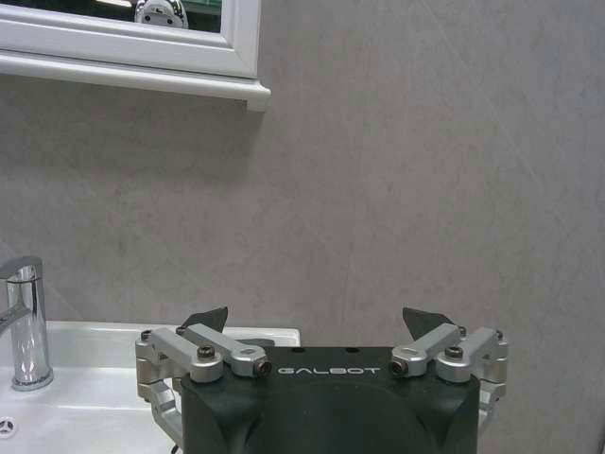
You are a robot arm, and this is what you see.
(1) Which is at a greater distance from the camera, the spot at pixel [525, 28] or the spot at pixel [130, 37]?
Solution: the spot at pixel [525, 28]
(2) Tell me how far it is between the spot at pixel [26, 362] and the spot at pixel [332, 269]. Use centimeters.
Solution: 48.4 cm
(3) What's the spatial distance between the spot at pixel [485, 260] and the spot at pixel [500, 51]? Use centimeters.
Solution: 37.1 cm
